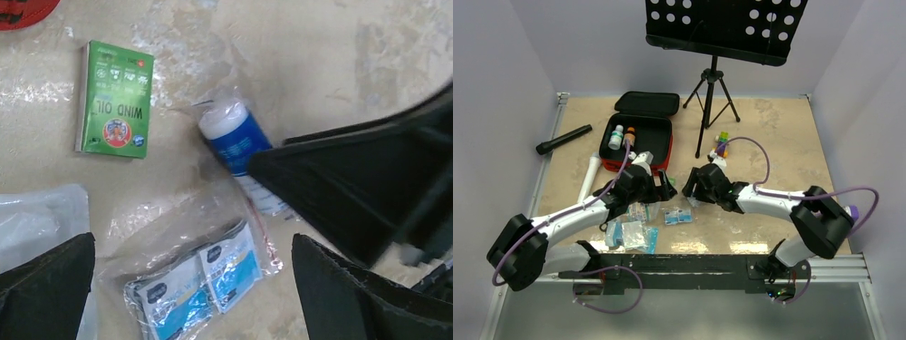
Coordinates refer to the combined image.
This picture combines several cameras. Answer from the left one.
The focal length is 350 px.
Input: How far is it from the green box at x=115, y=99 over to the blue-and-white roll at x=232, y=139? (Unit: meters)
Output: It comes to 0.072 meters.
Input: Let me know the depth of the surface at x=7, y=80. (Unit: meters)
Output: Around 0.168 meters.
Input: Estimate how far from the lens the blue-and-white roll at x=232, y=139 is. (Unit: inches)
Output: Roughly 8.5 inches from the viewpoint.
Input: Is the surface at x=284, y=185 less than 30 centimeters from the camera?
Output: yes
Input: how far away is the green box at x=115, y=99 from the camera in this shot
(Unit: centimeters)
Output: The depth is 18.3 centimeters.
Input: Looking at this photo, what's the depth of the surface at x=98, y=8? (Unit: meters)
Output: It's 0.192 meters away.
